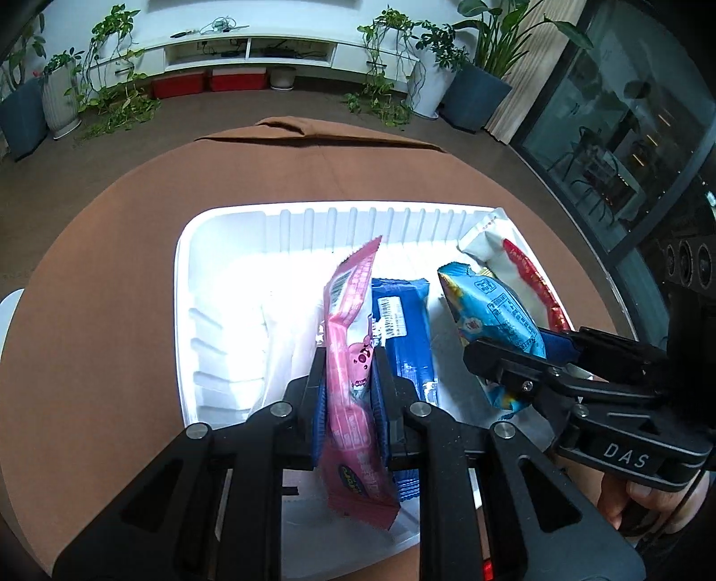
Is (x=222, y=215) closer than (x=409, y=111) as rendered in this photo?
Yes

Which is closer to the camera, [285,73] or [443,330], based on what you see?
[443,330]

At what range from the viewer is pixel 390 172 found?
0.319m

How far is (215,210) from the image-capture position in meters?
0.155

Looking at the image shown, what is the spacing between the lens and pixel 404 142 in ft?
1.167

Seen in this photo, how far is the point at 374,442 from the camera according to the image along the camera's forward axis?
0.302ft

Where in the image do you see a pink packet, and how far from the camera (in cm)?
(353, 358), 11.1 cm

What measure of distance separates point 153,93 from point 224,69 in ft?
1.685

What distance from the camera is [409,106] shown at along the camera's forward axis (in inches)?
66.10

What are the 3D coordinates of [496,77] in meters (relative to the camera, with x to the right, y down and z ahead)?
(1.066, -1.517, 1.346)

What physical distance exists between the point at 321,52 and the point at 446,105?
1.042 metres

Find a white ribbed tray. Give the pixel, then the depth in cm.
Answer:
[197, 313], 13.9 cm

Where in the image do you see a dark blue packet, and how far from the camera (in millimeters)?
(402, 331), 135 millimeters

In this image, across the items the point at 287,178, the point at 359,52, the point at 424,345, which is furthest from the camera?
the point at 359,52

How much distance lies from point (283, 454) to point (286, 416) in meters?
0.013

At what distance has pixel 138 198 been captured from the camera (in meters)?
0.213

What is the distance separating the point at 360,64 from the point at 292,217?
1.751m

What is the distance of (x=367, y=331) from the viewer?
0.118 m

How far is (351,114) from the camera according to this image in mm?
1439

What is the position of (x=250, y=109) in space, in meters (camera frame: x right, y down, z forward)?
(-0.553, -0.999, 1.246)

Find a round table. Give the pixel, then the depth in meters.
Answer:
[112,268], 0.172 meters
